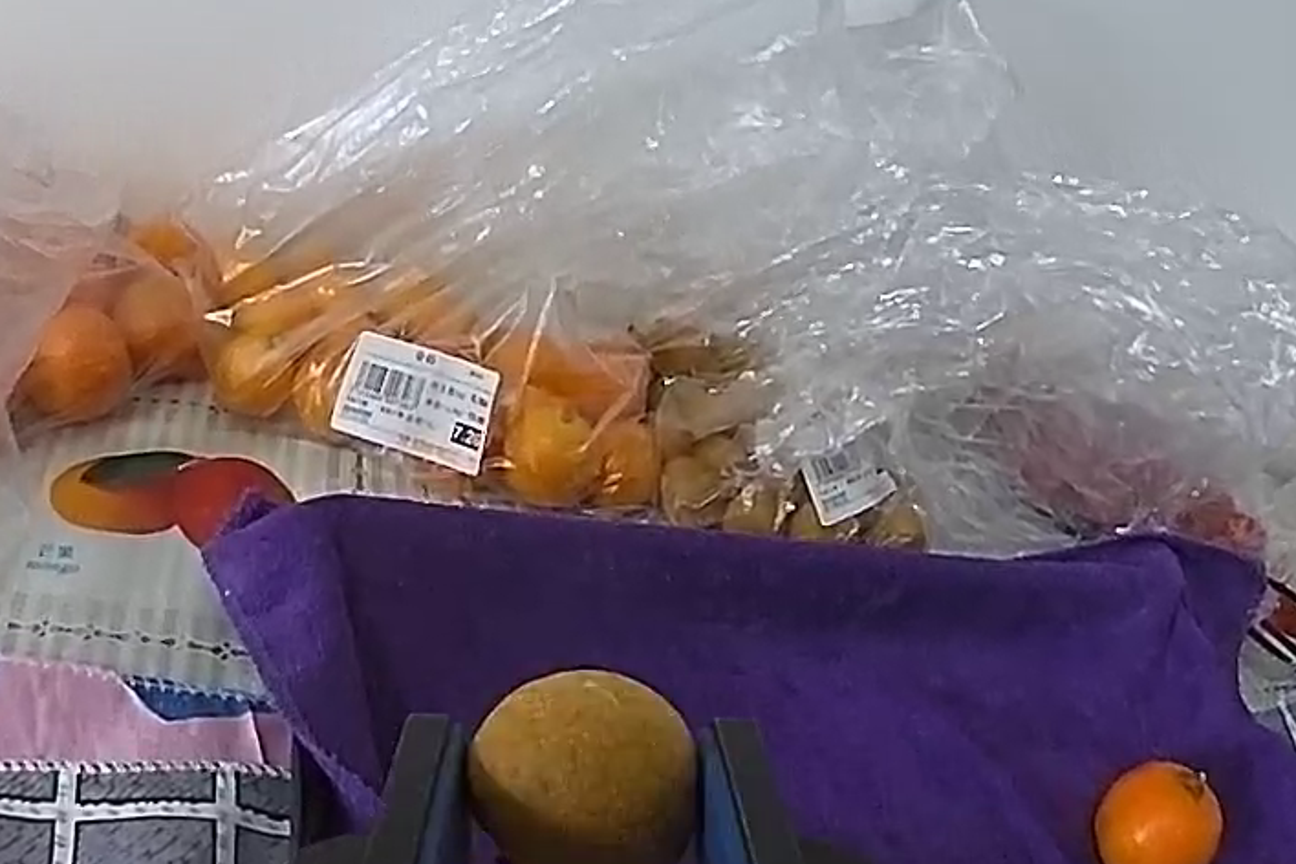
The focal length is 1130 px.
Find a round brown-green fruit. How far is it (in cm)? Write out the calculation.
Pixel: (581, 766)
Opposite edges: (500, 846), (679, 717)
Apparent size = sqrt((679 - 500)^2 + (846 - 717)^2) = 221 px
Actual size ≈ 2.3 cm
Depth = focal length * actual size / apparent size = 1130 * 2.3 / 221 = 11.8 cm
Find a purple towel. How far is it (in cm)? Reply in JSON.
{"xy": [947, 716], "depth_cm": 35.3}
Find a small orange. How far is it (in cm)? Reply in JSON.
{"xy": [1161, 824], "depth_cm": 30.1}
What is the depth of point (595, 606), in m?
0.339
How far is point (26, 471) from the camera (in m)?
0.340
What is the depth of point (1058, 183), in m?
0.356
